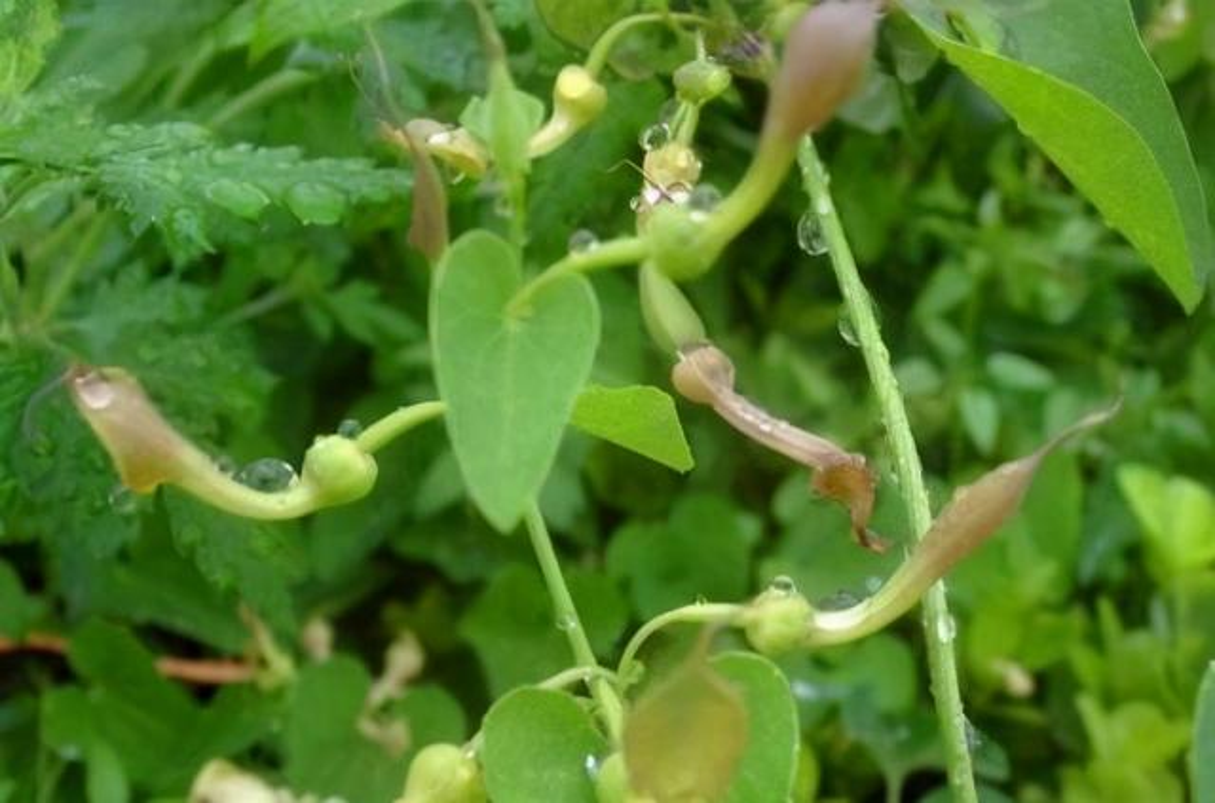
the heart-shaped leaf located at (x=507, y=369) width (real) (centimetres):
1.3
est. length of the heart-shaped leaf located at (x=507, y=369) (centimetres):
2.3
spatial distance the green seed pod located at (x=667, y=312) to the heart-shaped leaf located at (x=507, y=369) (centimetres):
2.2
